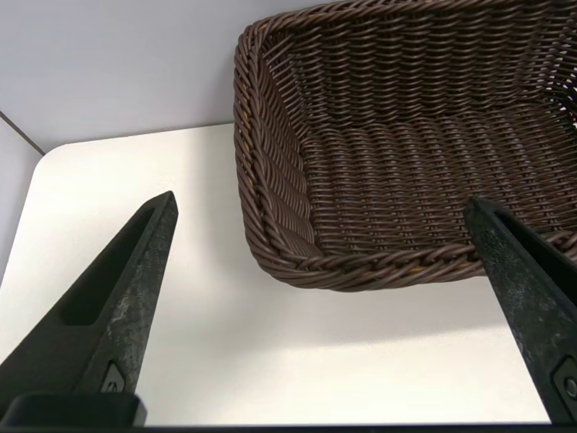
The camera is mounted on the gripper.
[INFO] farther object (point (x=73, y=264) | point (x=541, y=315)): point (x=73, y=264)
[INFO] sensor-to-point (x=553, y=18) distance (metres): 0.276
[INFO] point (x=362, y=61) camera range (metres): 0.295
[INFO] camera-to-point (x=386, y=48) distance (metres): 0.287
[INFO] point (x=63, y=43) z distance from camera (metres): 0.286
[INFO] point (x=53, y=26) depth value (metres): 0.274
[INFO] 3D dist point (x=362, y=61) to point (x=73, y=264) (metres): 0.283
